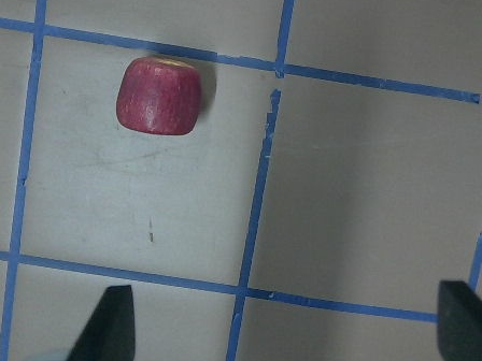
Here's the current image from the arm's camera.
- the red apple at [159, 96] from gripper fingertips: 11.6 in.
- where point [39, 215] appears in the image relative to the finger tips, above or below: Above.
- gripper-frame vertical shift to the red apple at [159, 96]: 1.7 in up.
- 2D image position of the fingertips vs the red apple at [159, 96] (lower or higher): Lower.
